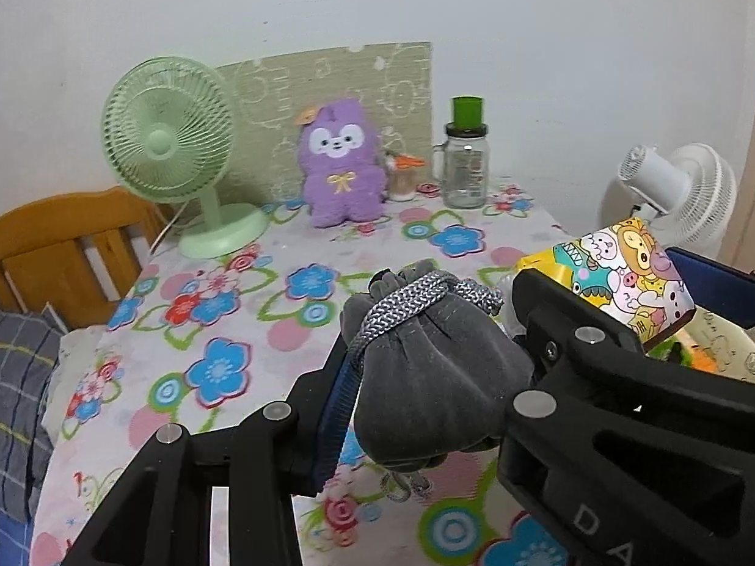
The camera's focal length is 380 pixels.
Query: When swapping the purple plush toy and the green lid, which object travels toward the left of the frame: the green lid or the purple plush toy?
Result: the green lid
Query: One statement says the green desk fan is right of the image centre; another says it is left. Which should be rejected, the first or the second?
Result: the first
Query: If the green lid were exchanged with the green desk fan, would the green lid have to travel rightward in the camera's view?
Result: no
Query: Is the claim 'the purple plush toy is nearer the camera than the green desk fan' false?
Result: yes
